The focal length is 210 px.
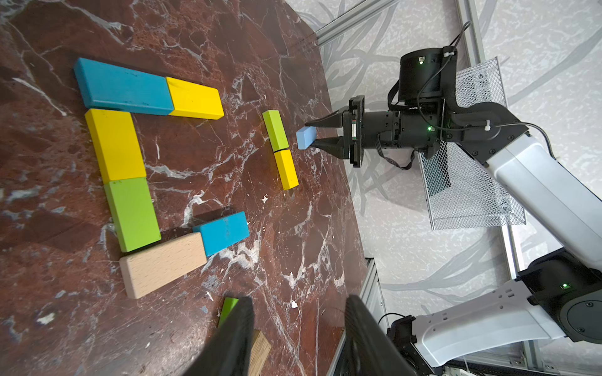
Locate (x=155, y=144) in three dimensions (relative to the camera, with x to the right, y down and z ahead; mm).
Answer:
(-133, -36, 194)

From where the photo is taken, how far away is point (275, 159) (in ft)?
1.149

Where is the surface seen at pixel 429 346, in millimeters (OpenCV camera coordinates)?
(233, 268, 378)

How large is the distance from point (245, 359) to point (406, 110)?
0.348 m

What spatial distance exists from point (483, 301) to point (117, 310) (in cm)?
48.7

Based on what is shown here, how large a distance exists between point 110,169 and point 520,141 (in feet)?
1.392

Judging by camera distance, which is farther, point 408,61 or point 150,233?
point 408,61

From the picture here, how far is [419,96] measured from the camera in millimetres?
297

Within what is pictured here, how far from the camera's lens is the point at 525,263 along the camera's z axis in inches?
21.84

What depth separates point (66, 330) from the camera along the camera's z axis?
0.430 feet

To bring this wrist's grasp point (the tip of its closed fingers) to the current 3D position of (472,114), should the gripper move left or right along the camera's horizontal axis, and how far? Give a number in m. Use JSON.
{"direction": "right", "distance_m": 0.222}

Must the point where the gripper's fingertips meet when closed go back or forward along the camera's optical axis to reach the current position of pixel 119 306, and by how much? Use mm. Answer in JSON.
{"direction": "forward", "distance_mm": 59}

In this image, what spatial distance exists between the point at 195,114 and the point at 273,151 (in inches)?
5.59

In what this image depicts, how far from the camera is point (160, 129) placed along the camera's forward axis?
20.1cm

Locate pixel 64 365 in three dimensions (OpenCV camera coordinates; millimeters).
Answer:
(-143, 101, 128)

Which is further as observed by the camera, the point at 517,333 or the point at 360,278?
the point at 360,278

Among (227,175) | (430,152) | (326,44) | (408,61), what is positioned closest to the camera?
(227,175)

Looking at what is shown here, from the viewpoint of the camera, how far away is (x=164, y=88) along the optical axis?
0.195m

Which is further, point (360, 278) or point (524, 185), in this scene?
point (360, 278)

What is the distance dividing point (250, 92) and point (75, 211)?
0.825 feet

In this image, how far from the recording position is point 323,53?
2.386ft

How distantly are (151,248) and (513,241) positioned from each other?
773 millimetres

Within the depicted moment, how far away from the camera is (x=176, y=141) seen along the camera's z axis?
0.693 ft

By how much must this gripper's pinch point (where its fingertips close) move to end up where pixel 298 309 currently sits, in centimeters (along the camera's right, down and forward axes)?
(-0.1, 13.1, 24.0)

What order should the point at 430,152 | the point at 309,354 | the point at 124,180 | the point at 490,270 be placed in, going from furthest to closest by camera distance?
the point at 490,270
the point at 309,354
the point at 430,152
the point at 124,180

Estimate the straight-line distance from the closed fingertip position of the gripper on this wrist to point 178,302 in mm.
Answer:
150

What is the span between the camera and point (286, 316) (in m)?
0.307
